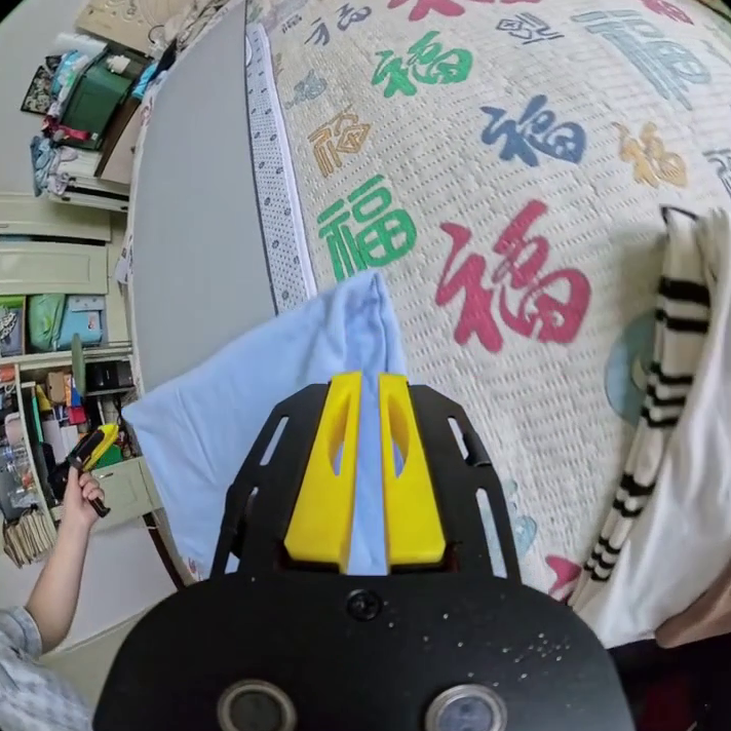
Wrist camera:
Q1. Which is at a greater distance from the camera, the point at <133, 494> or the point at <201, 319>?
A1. It would be the point at <133, 494>.

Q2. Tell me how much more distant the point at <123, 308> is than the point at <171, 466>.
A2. Roughly 142.8 cm.

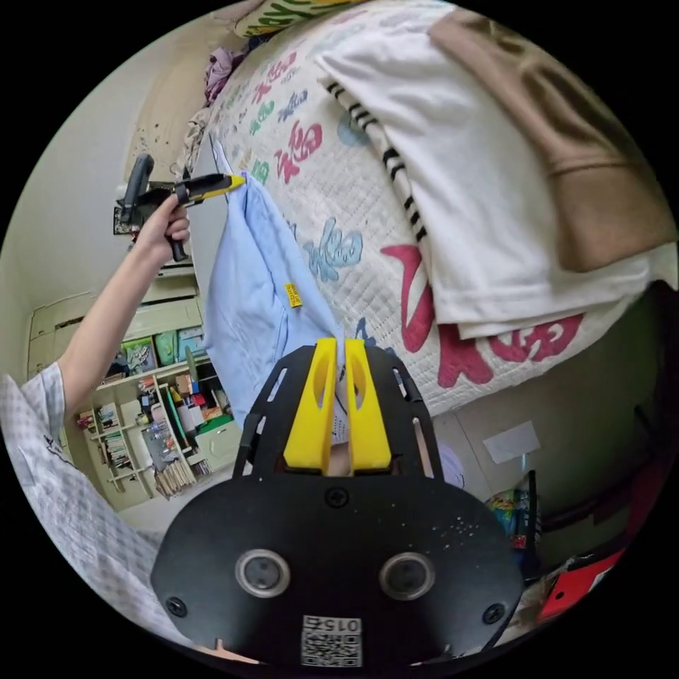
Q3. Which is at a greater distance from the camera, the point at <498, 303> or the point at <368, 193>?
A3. It would be the point at <368, 193>.

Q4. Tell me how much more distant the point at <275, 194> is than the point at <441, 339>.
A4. Roughly 11.6 cm.

